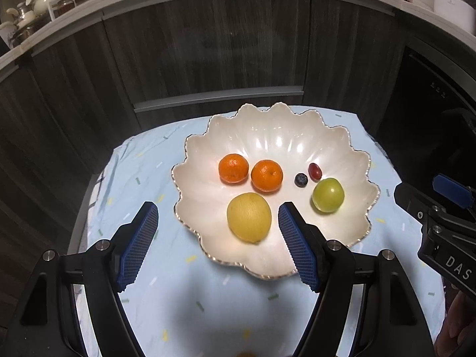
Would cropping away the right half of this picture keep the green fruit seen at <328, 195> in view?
No.
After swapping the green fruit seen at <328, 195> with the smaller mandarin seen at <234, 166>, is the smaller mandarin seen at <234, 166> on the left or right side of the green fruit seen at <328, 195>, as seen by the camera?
Right.
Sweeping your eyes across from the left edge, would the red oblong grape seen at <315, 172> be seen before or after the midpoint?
After.
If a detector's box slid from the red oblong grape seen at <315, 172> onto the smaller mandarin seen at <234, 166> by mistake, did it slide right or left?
Left.
